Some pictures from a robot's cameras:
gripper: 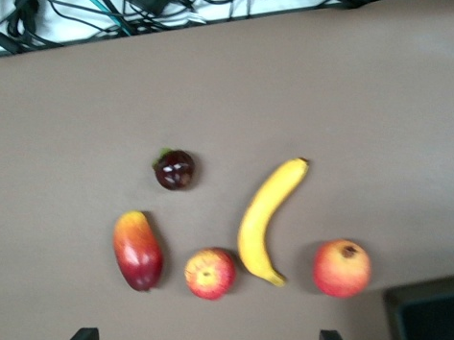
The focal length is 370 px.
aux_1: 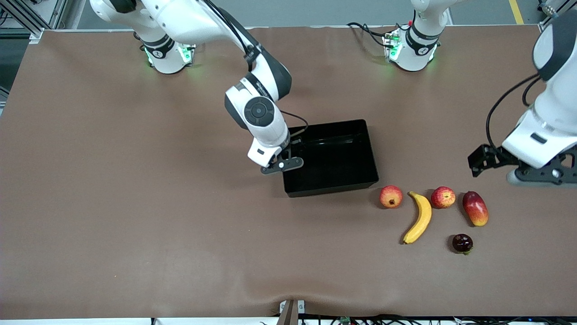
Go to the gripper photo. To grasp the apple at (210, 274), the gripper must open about 7.2 centimeters.
